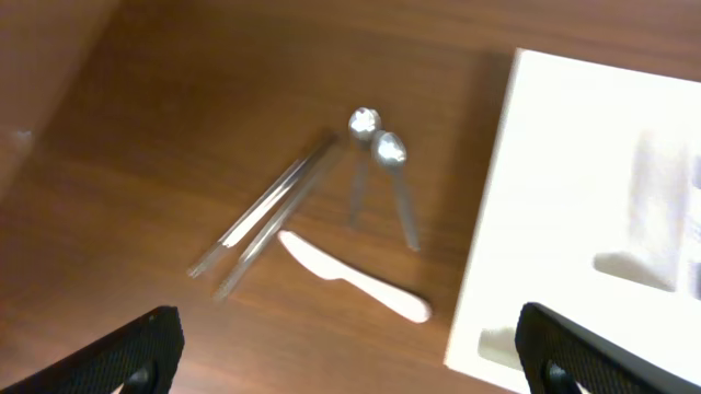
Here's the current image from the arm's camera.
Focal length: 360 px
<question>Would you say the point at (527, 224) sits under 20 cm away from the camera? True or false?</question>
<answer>False.</answer>
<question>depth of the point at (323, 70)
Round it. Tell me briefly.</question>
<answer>Roughly 47 cm from the viewpoint.</answer>
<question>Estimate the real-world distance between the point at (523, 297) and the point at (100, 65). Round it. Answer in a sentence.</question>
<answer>My estimate is 63 cm.</answer>
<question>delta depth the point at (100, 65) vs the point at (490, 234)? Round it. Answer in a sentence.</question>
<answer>The point at (100, 65) is farther by 18 cm.</answer>
